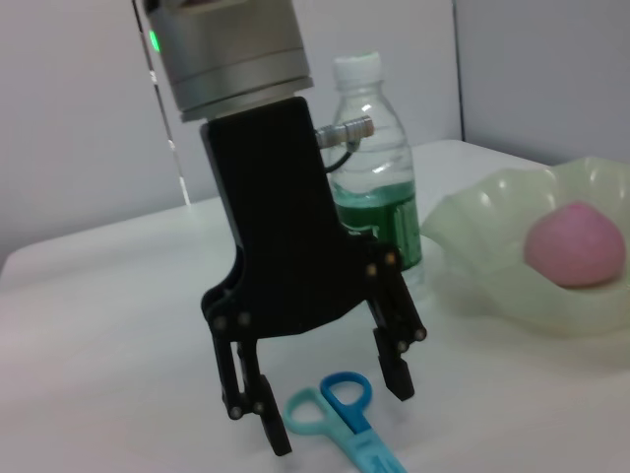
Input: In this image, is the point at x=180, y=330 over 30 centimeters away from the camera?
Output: Yes
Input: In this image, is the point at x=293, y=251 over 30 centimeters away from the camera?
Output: No
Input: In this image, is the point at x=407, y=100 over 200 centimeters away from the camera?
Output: No
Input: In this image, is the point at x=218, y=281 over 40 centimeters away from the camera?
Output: Yes
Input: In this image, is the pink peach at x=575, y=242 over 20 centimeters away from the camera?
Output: Yes
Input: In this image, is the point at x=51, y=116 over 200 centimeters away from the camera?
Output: No
